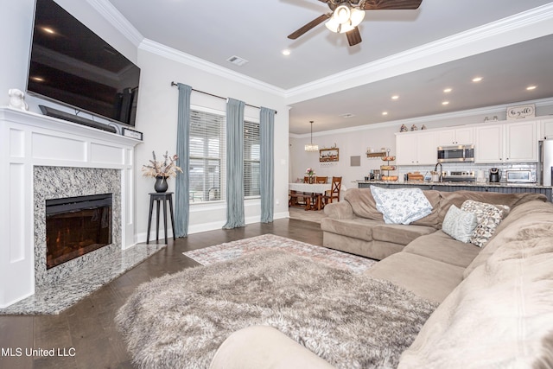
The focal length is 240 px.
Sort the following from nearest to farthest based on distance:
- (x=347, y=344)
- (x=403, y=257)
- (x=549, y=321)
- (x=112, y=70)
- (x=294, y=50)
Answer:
(x=549, y=321) < (x=347, y=344) < (x=403, y=257) < (x=112, y=70) < (x=294, y=50)

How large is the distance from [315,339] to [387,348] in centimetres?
23

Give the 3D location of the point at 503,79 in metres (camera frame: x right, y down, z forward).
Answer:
(4.09, -1.89, 4.41)

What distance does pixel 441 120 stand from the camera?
7.07 meters

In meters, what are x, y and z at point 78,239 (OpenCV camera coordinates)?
(-2.17, 0.61, 2.67)

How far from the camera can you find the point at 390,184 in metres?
5.61

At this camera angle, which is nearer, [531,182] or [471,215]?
[471,215]

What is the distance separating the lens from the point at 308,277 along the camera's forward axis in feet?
4.92

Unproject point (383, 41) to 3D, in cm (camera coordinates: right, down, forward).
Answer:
(161, -217, 369)

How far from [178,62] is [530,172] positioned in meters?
7.80

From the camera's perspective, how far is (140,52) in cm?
380

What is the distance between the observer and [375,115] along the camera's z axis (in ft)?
23.4

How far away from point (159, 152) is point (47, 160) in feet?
5.81

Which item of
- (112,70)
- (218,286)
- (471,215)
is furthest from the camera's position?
(112,70)

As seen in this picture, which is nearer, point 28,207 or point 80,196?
point 28,207

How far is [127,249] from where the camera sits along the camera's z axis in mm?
3312

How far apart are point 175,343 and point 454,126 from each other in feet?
25.5

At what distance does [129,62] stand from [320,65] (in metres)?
3.11

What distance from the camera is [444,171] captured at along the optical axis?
272 inches

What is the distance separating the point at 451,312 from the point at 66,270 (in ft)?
10.3

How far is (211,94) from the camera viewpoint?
181 inches

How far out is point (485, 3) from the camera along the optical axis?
9.37 feet
